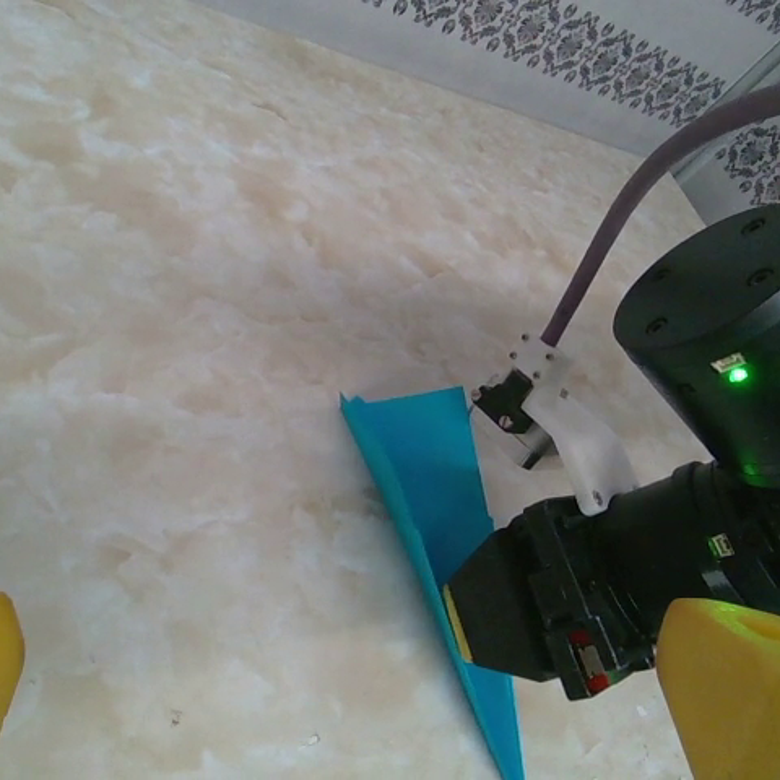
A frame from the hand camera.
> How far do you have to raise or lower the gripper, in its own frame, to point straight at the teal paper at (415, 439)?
Down: 4.3 in
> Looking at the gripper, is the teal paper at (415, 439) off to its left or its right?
Right
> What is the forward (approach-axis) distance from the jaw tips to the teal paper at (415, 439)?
9.6 in
